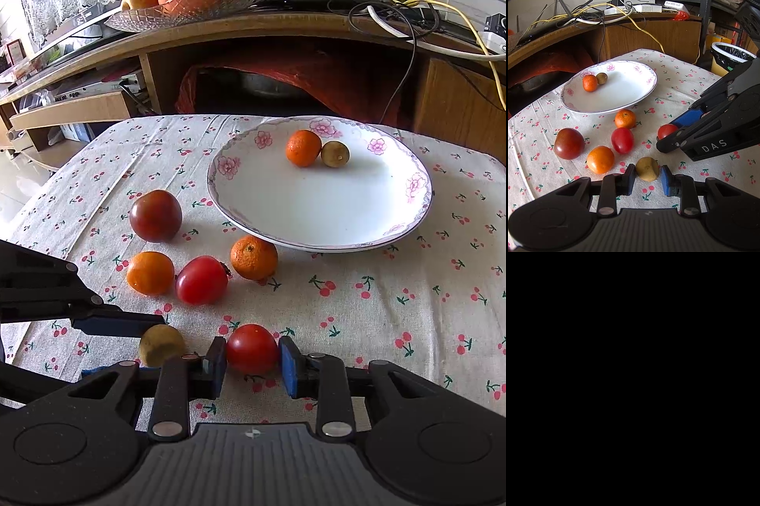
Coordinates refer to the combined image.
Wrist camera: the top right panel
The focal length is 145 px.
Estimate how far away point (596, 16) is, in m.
0.273
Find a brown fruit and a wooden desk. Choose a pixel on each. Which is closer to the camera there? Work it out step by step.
Brown fruit: pixel (647, 169), depth ≈ 14.3 cm
Wooden desk: pixel (666, 36), depth ≈ 43.1 cm
Compare the depths: 14.3 < 43.1
Closer to the camera: brown fruit
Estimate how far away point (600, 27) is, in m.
0.291
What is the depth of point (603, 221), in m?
0.051
